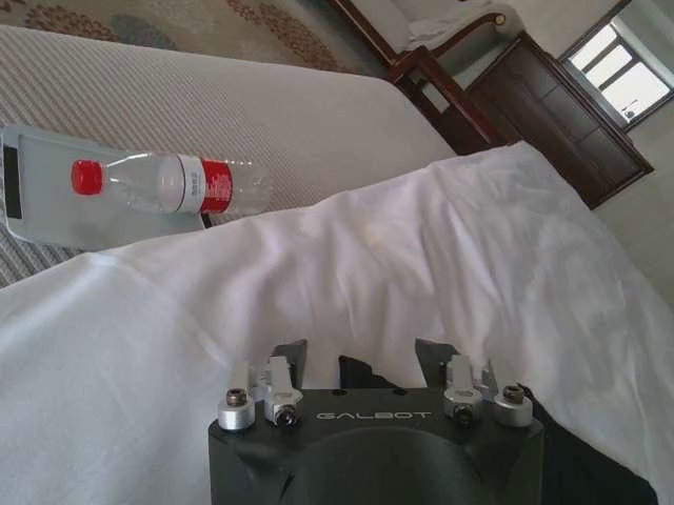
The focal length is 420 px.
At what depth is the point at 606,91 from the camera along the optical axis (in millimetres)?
2800

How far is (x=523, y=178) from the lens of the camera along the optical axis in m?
1.01

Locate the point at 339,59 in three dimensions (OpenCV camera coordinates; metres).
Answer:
(0.005, -1.301, 2.699)

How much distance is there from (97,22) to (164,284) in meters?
1.55

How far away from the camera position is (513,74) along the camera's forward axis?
2.65 metres

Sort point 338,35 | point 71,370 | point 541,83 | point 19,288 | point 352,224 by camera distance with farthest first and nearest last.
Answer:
1. point 338,35
2. point 541,83
3. point 352,224
4. point 19,288
5. point 71,370

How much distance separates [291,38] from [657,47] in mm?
2301

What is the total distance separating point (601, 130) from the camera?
252.0cm

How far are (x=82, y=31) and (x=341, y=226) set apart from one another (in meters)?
1.39

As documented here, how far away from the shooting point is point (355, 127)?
3.199 feet

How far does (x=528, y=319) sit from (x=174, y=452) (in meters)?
0.43

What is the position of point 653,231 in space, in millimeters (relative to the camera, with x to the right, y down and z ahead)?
(2230, -189, 2922)

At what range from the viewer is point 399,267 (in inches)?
13.93

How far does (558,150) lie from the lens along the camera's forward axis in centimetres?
265.6

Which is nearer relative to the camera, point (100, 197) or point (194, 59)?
point (100, 197)

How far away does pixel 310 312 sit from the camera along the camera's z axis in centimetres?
24.6

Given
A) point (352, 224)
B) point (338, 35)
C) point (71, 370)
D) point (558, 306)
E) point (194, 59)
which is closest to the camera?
point (71, 370)

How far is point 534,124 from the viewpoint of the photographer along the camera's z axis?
2676mm

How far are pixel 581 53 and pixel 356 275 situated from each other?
3.30 m

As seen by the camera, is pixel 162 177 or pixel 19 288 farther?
pixel 162 177

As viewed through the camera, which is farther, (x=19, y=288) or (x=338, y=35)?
(x=338, y=35)

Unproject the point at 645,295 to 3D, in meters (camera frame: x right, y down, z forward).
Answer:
(0.807, 0.097, 1.086)

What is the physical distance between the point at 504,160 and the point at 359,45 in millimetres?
2609
